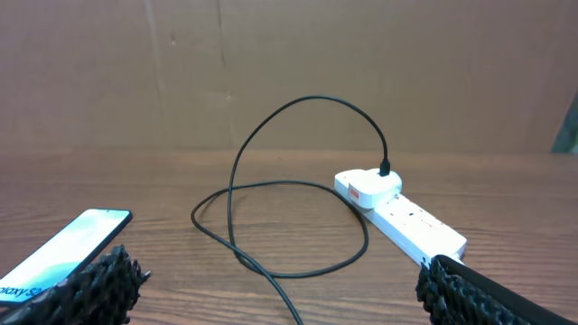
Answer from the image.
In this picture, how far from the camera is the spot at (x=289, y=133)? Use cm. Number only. 62.8
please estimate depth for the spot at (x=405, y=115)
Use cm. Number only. 58.9
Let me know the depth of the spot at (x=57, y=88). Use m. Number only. 0.628
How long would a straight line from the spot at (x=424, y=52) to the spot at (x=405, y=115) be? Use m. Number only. 0.120
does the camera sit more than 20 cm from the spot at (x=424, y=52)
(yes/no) yes
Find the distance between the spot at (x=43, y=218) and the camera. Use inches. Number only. 17.0
